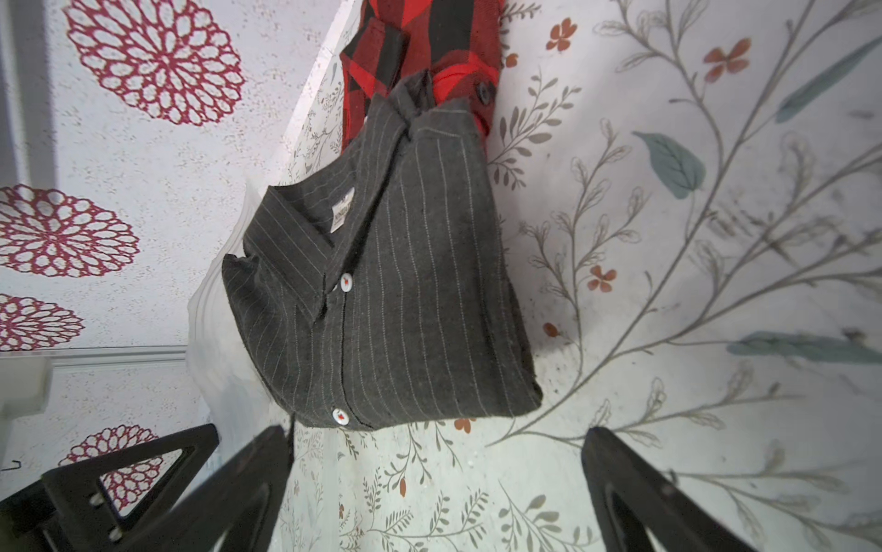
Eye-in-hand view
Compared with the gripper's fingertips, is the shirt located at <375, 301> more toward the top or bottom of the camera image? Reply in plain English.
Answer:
The shirt located at <375, 301> is closer to the top edge than the gripper's fingertips.
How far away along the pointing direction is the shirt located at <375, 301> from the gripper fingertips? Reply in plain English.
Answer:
It's 8.4 centimeters.
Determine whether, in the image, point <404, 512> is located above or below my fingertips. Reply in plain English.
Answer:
Point <404, 512> appears below the fingertips in the image.
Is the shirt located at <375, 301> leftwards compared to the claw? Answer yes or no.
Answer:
Yes
